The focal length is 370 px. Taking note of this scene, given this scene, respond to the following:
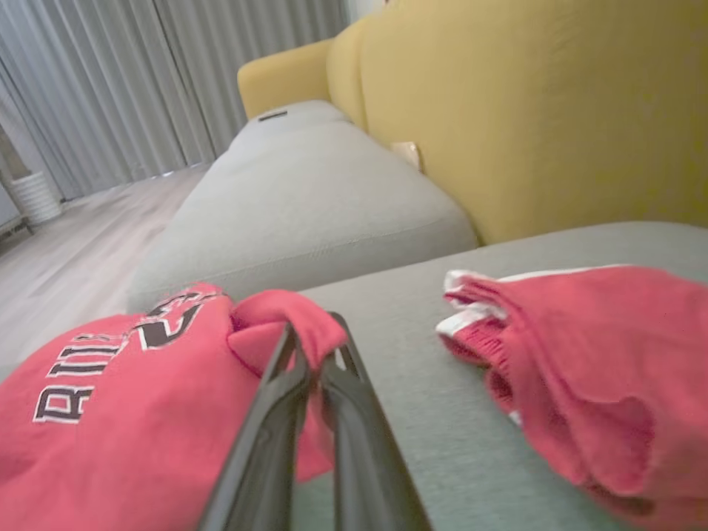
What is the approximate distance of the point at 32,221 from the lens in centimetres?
264.0

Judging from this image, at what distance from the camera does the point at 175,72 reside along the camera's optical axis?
311.9 cm

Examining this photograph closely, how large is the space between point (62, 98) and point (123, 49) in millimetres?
728

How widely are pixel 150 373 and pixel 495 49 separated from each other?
51.8cm

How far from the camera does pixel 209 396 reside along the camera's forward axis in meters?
0.130

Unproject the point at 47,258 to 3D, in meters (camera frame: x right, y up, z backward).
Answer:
(-1.743, 0.051, -1.884)

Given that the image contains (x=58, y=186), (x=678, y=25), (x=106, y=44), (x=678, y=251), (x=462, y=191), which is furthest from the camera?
(x=58, y=186)

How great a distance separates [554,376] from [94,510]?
0.621 ft

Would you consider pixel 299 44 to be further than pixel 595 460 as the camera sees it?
Yes

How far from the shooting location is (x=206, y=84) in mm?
3218

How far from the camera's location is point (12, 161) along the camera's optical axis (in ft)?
8.451

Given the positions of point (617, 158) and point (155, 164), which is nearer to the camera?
point (617, 158)

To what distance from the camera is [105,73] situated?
3030mm

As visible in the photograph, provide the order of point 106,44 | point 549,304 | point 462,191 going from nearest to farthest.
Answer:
point 549,304 → point 462,191 → point 106,44

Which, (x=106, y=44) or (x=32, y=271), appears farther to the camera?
(x=106, y=44)

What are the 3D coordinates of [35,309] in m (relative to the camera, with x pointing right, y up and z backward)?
(-1.291, -0.174, -1.316)

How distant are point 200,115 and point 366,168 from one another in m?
3.160

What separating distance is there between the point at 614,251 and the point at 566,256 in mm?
39

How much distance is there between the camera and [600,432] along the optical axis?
0.435 feet

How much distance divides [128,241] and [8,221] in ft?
4.074

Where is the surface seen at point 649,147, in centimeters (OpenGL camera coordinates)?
(33.4, 13.3, -45.3)

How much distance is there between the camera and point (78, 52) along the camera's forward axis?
2924 millimetres

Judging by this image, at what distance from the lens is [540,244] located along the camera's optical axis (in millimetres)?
393
